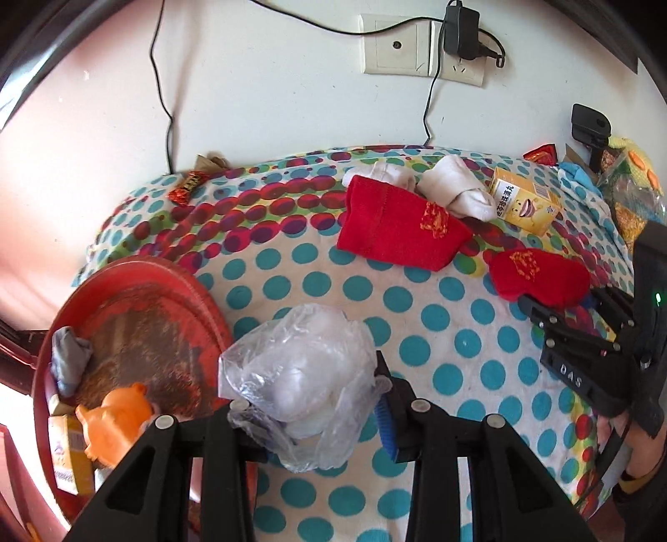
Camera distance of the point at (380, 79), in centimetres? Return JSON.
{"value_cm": 23.2}

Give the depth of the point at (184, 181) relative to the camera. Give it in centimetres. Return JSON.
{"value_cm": 29.6}

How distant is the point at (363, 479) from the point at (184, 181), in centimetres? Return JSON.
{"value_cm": 39.3}

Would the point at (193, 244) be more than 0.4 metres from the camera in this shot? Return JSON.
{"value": false}

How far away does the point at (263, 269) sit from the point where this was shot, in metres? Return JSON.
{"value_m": 0.227}

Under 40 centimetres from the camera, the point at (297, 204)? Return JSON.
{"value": true}

